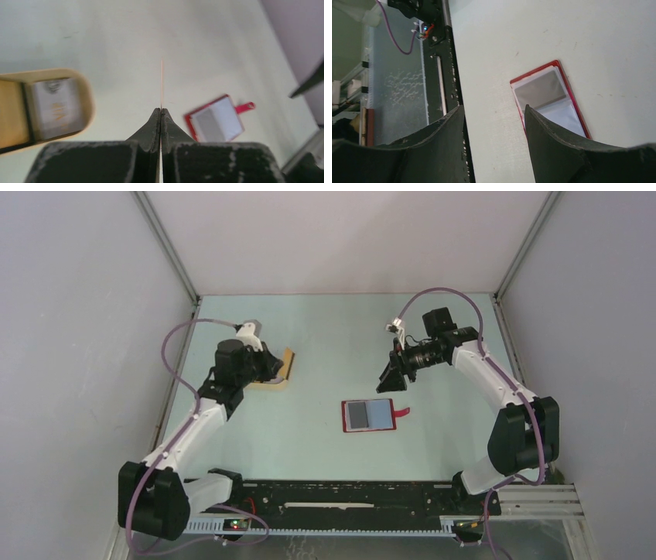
> How far are the gripper fingertips from the holder seen at column 545, row 95? Roughly is fine.
Approximately 0.18 metres
